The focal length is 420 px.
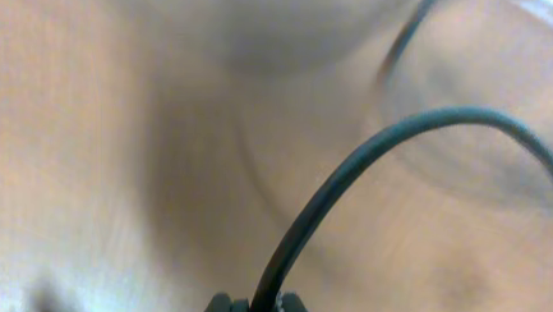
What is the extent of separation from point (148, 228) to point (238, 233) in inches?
1.53

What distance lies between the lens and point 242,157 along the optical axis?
0.188 m

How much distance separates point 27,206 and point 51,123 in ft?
0.115

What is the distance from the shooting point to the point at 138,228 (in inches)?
6.77

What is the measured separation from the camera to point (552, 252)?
230mm

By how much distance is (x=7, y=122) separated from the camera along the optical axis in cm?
16.2

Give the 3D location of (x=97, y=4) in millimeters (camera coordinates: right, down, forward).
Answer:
(-78, -66, 178)

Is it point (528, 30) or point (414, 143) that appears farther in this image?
point (528, 30)

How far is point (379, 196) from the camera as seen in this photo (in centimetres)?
20.5

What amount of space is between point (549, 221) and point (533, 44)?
100 millimetres

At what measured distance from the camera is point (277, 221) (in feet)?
0.621

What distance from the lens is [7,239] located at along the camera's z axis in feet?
0.516

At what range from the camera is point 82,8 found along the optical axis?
0.176 m

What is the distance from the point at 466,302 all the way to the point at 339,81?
0.424ft

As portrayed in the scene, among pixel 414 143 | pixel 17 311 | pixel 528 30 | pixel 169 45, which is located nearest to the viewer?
pixel 17 311

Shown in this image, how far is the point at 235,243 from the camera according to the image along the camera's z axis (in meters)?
0.183

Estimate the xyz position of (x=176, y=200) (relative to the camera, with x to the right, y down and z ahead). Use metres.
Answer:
(-0.043, 0.019, 0.178)

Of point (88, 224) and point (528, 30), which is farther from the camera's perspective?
point (528, 30)

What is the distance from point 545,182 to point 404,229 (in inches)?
3.65

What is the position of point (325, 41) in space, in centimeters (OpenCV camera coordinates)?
(2.3, -5.6, 20.6)

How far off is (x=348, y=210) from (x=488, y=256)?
83mm

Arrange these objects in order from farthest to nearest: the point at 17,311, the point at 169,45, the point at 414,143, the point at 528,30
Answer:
the point at 528,30 > the point at 414,143 > the point at 169,45 > the point at 17,311

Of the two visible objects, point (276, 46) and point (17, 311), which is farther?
point (276, 46)
